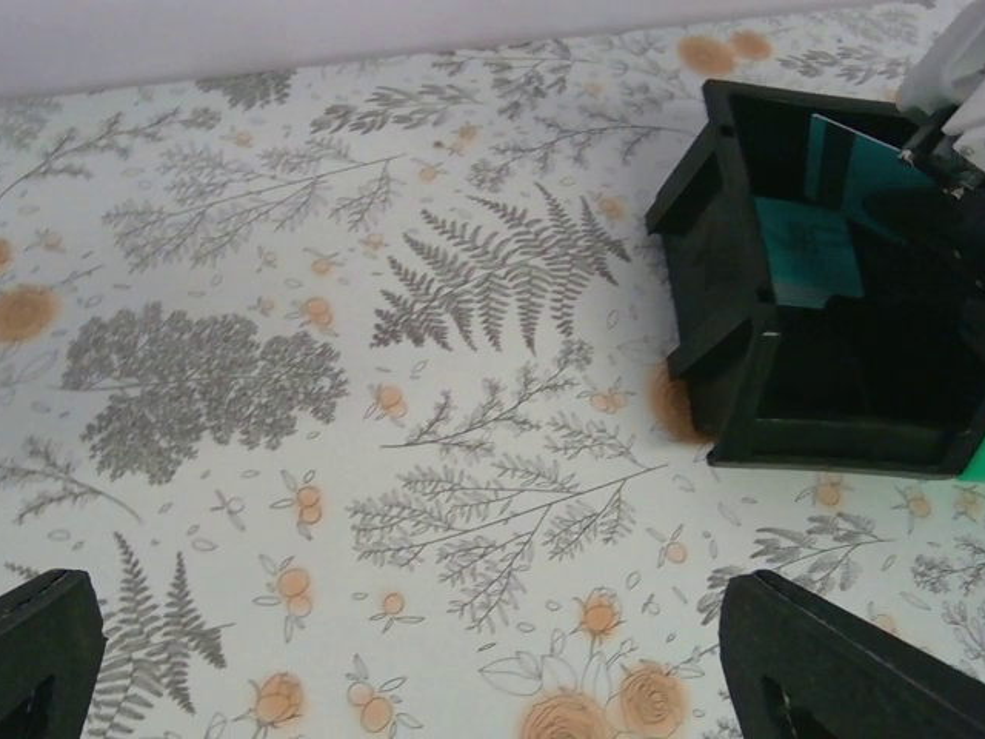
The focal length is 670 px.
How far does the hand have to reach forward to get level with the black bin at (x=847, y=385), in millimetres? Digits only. 245
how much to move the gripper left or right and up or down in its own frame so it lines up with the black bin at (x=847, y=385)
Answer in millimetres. 232 right and 85 down
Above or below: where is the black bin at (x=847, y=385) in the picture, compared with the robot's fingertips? above
